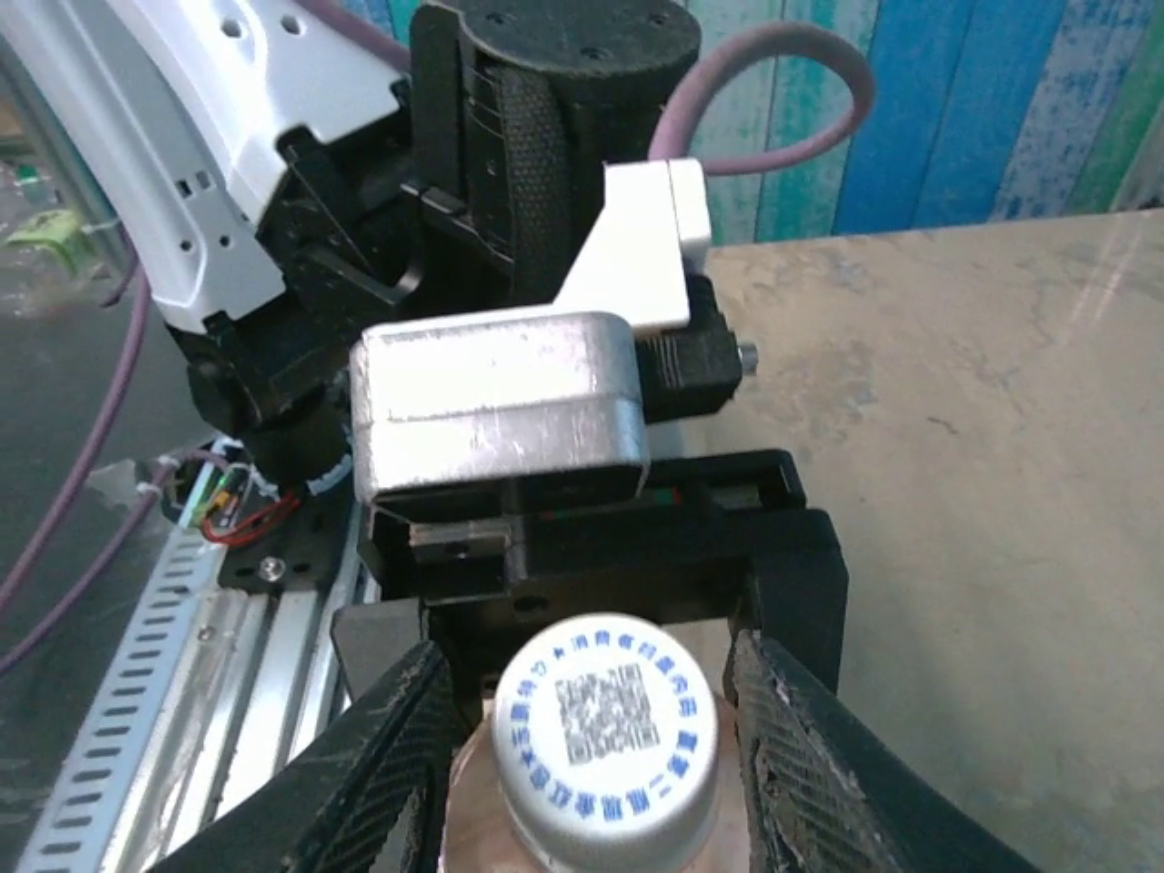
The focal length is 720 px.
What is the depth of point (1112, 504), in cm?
42.8
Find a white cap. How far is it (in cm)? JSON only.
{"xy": [604, 704], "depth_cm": 9.0}
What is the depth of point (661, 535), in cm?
14.9
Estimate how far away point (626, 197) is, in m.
0.12
